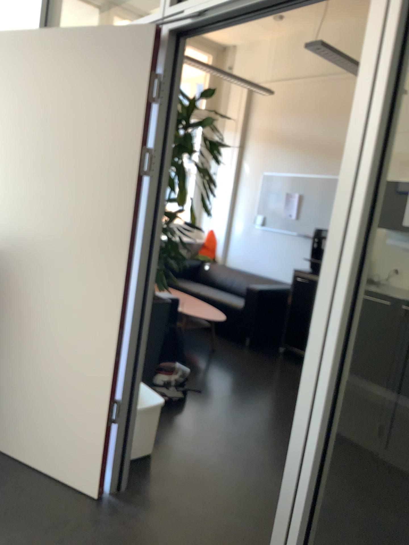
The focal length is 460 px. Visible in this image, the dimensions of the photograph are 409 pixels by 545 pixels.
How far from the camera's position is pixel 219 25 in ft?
5.60

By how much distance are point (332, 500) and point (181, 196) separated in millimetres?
1862

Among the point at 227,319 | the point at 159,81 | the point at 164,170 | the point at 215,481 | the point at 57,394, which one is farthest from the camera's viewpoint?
the point at 227,319

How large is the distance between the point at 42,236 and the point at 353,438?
2402 mm

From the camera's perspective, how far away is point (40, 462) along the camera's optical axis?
2.27 meters

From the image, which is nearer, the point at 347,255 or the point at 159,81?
the point at 347,255

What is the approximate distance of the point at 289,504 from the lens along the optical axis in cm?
137

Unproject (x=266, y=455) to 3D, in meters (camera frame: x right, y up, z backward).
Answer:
(0.36, -1.09, -2.72)

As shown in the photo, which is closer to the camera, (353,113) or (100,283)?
(353,113)

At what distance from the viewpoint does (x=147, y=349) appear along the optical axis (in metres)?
3.07

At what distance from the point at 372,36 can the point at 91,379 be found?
5.63ft

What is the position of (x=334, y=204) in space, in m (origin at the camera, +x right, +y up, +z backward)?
(0.36, 0.19, -1.28)

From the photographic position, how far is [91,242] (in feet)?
6.75

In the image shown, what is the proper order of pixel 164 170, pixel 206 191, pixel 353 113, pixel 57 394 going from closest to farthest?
pixel 353 113 < pixel 164 170 < pixel 57 394 < pixel 206 191

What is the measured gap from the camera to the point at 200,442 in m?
2.78

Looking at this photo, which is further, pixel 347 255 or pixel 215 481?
pixel 215 481

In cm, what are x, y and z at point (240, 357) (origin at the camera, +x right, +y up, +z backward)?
(34, -84, -445)

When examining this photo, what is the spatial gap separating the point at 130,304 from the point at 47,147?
83 cm

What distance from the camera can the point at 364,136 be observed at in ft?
3.96

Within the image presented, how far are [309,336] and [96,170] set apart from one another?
1.22 m

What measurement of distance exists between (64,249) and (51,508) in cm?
115

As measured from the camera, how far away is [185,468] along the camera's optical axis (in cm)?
248

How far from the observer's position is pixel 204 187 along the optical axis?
9.72 ft
